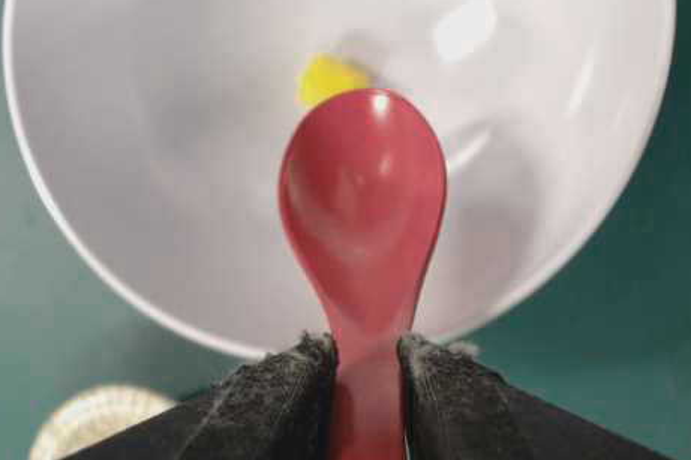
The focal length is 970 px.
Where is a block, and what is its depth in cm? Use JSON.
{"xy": [333, 78], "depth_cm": 24.9}
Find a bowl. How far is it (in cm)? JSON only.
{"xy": [135, 125], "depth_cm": 25.0}
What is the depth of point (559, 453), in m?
0.095
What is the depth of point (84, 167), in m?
0.236
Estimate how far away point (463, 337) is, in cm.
27.4
